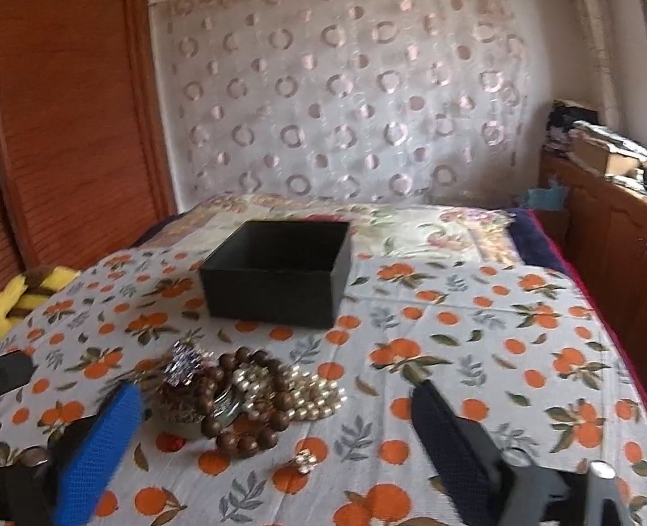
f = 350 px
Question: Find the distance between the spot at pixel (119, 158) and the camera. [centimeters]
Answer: 110.7 cm

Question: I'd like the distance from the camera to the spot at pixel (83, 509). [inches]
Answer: 2.1 in

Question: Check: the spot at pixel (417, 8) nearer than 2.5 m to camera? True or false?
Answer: true

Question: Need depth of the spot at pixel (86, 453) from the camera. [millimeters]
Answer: 64 mm

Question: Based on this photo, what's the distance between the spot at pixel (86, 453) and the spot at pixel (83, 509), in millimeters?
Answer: 16 mm

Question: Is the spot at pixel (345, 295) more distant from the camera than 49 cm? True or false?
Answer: false

